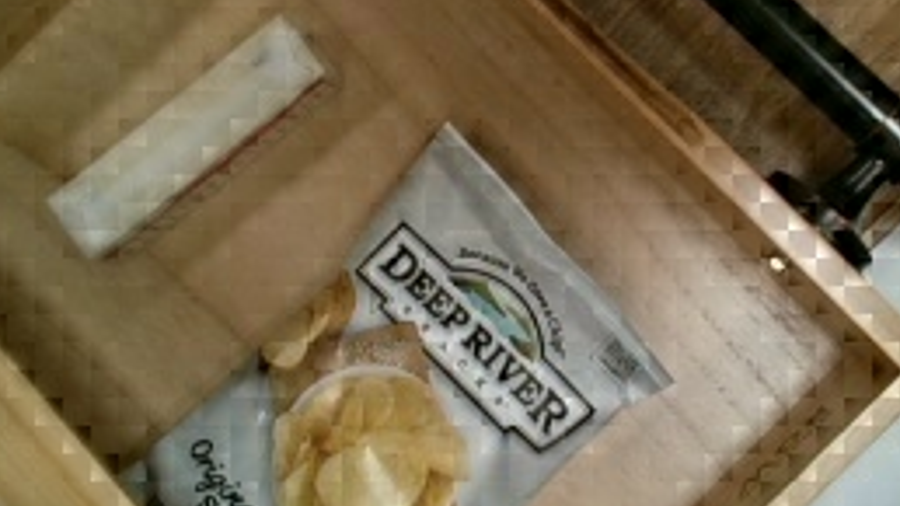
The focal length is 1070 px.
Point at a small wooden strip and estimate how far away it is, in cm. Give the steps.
Position in the image: (186, 130)
Opposite edges: (70, 231), (305, 45)
Size in the image = sqrt((305 - 70)^2 + (231 - 45)^2) = 300 px
Actual size: about 11.5 cm
Depth = focal length * actual size / size in the image = 1070 * 11.5 / 300 = 41.0 cm
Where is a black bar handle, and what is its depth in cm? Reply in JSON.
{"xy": [779, 33], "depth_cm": 37.8}
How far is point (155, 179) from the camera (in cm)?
41.1
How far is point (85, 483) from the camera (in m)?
0.332
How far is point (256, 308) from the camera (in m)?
0.445
